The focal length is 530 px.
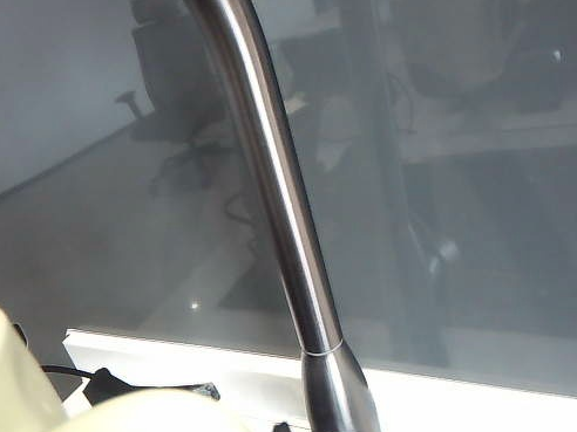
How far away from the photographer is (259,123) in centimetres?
23.9

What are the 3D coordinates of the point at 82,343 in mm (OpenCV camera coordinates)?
(-200, 124, 521)

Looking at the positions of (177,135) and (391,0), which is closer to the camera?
(391,0)

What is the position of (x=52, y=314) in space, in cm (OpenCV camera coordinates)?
(-23.1, 9.7, 52.6)

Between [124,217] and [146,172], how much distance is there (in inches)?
2.04

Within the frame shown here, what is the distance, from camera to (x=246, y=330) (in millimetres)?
424

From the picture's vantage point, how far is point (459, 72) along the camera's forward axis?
26.3 cm

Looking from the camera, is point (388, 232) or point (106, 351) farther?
point (106, 351)

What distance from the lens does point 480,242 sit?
11.85 inches

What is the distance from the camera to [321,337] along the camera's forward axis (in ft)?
0.913

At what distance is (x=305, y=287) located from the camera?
0.269 meters

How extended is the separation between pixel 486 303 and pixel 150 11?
0.264 metres

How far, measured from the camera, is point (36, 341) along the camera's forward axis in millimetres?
563

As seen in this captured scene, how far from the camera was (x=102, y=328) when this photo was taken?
506mm

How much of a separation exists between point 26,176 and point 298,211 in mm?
284

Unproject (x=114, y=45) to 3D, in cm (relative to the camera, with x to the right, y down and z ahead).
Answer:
(-10.9, -10.7, 34.4)

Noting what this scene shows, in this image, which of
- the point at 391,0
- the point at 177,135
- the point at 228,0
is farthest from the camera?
the point at 177,135

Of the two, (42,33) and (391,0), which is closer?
(391,0)

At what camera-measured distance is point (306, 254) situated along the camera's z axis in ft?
0.867

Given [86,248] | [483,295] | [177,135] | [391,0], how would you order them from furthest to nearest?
[86,248] > [177,135] > [483,295] > [391,0]

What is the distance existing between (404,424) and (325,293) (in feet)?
0.513

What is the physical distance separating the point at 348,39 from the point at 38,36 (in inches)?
8.54

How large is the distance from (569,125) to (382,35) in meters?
0.100
